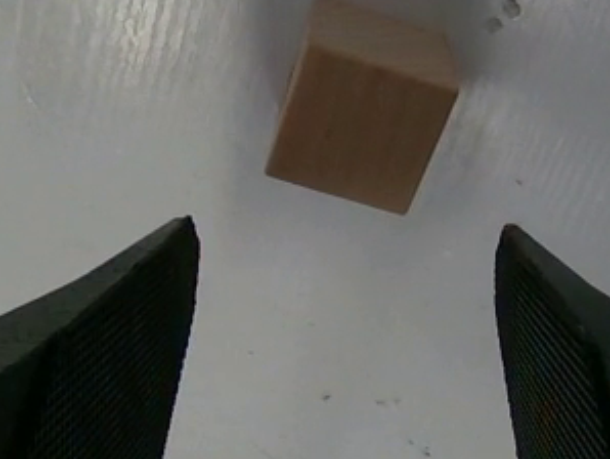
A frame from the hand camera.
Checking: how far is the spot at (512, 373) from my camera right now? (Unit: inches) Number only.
5.2
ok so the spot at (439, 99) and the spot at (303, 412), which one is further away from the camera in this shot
spot at (303, 412)
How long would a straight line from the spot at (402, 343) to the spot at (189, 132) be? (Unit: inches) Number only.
3.2
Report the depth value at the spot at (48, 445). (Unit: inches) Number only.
3.5
